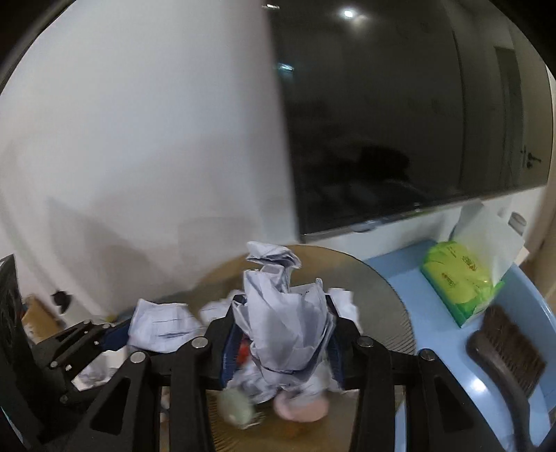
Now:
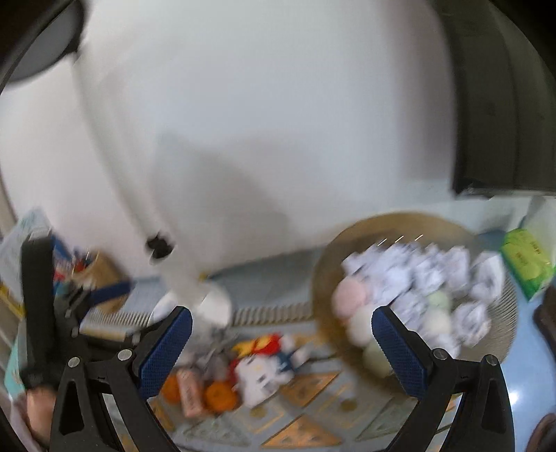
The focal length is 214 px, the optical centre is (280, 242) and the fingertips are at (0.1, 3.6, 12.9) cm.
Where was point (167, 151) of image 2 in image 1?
[52, 213]
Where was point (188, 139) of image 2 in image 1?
[64, 201]
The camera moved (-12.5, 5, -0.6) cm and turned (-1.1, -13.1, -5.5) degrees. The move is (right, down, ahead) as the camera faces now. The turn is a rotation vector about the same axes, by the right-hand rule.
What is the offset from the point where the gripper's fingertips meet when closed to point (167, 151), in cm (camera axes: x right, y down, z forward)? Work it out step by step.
In image 1: (52, 213)
Lens distortion: too large to triangulate
Estimated depth ≈ 24.5 cm
Right of the camera ≈ -15.6 cm
Down from the camera ≈ -12.6 cm
From the fingertips = (right, down, depth) − fingertips = (-15.6, -12.6, 24.5) − (0.1, 3.6, 12.9) = (-15.7, -16.2, 11.6) cm
Between the fingers? no
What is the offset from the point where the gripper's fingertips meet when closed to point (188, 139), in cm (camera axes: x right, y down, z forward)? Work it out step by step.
In image 1: (64, 201)
Lens distortion: too large to triangulate
Estimated depth ≈ 23.8 cm
Right of the camera ≈ -12.1 cm
Down from the camera ≈ -13.5 cm
From the fingertips = (right, down, depth) − fingertips = (-12.1, -13.5, 23.8) − (0.1, 3.6, 12.9) = (-12.2, -17.1, 10.9) cm
Between the fingers? no
